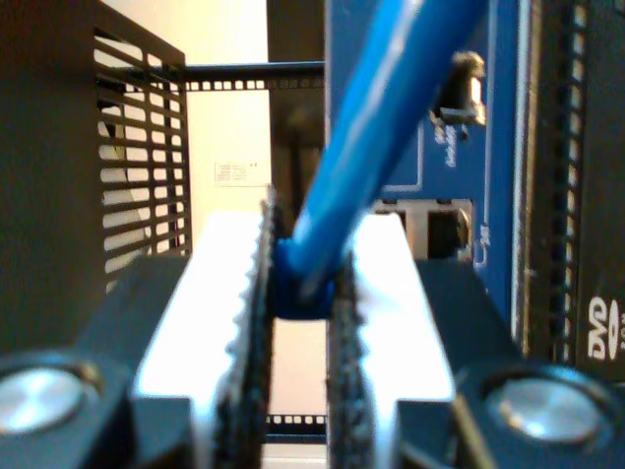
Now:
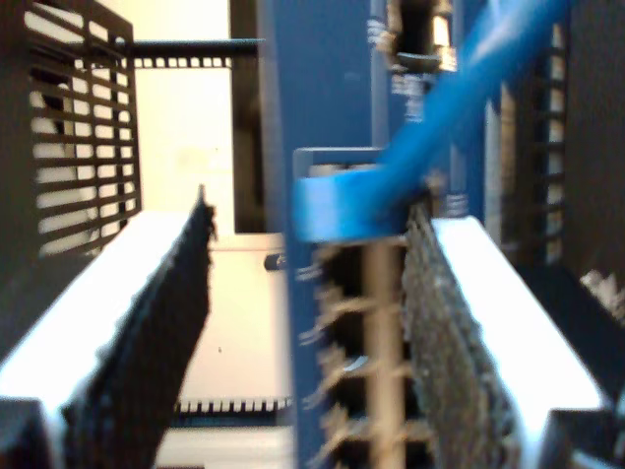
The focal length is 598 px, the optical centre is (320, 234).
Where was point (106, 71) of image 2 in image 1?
[161, 99]
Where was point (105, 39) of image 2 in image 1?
[160, 69]
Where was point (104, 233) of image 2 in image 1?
[159, 249]
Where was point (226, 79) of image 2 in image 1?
[266, 96]
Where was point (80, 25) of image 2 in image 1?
[140, 58]
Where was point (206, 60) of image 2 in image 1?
[249, 83]
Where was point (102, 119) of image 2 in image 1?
[158, 144]
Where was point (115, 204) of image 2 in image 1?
[167, 223]
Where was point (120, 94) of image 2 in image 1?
[173, 119]
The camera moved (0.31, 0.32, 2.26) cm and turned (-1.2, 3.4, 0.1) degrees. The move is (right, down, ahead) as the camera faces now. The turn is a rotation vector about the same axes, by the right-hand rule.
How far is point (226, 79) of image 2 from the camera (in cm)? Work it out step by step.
In image 1: (266, 96)
Lens distortion: small
With the camera's turn undone = (266, 96) rotated by (1.2, -3.4, -0.1) degrees = (229, 82)
Disparity in x = 229 - 226 = 3 px, too small to triangulate
Depth ≈ 209.1 cm
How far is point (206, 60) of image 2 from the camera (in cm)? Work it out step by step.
In image 1: (249, 83)
Lens distortion: small
With the camera's turn undone = (249, 83) rotated by (1.2, -3.4, -0.1) degrees = (212, 68)
Disparity in y = 68 - 60 = 8 px, too small to triangulate
Depth ≈ 74.8 cm
